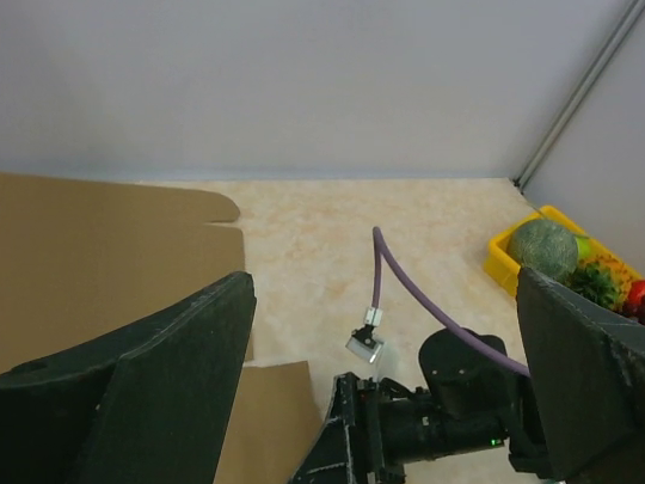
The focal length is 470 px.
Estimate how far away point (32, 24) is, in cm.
53.9
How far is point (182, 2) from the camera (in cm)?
58.5
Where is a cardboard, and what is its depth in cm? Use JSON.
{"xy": [274, 426], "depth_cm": 52.4}
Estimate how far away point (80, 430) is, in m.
0.065
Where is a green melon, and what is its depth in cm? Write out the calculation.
Location: (542, 244)
Opposite edges: (512, 233), (577, 260)
Apparent size = √((577 - 512)² + (260 - 233)²) = 70 px
Actual size ≈ 11.5 cm
Depth = focal length · actual size / apparent size = 470 · 11.5 / 70 = 77.2 cm
